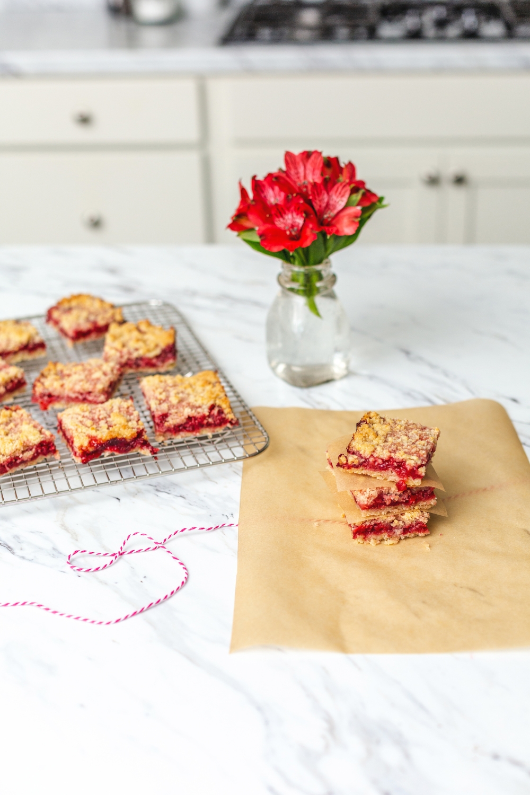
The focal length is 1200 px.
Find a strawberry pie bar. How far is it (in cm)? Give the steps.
Pixel: (390, 449)
Edge pixels: (341, 453), (434, 451)
Size in pixels = sqrt((434 - 341)^2 + (453 - 451)^2) = 93 px
Real size: about 6.8 cm
Distance = focal length * real size / size in pixels = 1200 * 6.8 / 93 = 87.7 cm
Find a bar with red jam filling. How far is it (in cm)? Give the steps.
Pixel: (103, 430)
Edge pixels: (57, 427), (146, 432)
Size in pixels = sqrt((146 - 57)^2 + (432 - 427)^2) = 89 px
Real size: about 7.1 cm
Distance = focal length * real size / size in pixels = 1200 * 7.1 / 89 = 95.7 cm
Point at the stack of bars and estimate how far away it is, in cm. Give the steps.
Pixel: (386, 479)
Edge pixels: (378, 414), (392, 543)
Size in pixels = sqrt((392 - 378)^2 + (543 - 414)^2) = 130 px
Real size: about 9.5 cm
Distance = focal length * real size / size in pixels = 1200 * 9.5 / 130 = 87.7 cm
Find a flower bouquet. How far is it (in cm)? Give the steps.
Pixel: (304, 214)
Edge pixels: (262, 251), (355, 173)
Size in pixels = sqrt((355 - 262)^2 + (251 - 173)^2) = 121 px
Real size: about 9.9 cm
Distance = focal length * real size / size in pixels = 1200 * 9.9 / 121 = 98.2 cm
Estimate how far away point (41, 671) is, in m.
0.795
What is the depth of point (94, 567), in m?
0.870
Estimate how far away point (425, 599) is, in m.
0.827
